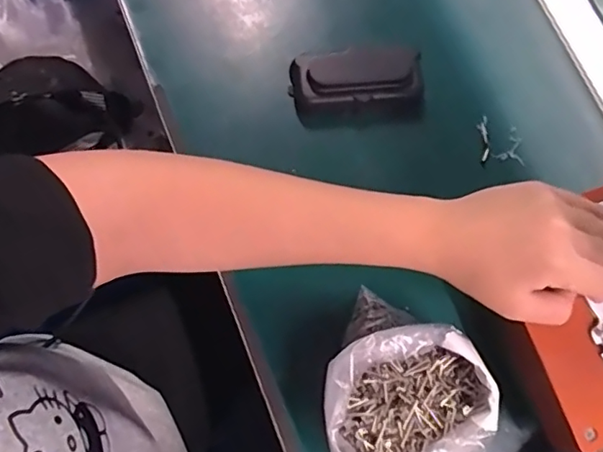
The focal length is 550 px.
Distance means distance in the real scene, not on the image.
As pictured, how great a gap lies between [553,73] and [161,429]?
1.506ft

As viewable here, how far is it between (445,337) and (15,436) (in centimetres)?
24.8

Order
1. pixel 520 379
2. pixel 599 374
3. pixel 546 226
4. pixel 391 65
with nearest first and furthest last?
pixel 546 226 → pixel 599 374 → pixel 520 379 → pixel 391 65

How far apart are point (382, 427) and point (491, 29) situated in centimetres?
36.1

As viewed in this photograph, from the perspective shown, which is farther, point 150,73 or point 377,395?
point 150,73

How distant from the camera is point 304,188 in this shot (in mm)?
336

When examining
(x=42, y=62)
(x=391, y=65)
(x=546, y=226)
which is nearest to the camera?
(x=546, y=226)

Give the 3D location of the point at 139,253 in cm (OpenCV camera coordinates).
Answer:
(-9.4, 1.6, 31.8)

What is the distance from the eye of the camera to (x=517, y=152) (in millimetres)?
455

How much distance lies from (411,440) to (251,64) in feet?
1.058

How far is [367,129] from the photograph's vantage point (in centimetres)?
45.5

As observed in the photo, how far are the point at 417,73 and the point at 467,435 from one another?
27.4 centimetres

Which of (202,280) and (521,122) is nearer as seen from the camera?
(521,122)

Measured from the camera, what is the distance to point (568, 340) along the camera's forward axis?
0.347 meters

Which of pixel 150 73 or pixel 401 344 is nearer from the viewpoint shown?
pixel 401 344

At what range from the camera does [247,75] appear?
0.472 m

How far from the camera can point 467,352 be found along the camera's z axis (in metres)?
0.354

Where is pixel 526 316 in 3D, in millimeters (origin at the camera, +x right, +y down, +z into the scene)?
(136, 55, 334)

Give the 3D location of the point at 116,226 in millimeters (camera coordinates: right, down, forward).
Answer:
(-99, 0, 296)

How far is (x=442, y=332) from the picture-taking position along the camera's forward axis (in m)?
0.357

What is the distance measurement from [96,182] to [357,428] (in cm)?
21.9

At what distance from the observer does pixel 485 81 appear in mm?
476

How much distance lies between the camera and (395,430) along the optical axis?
354 millimetres
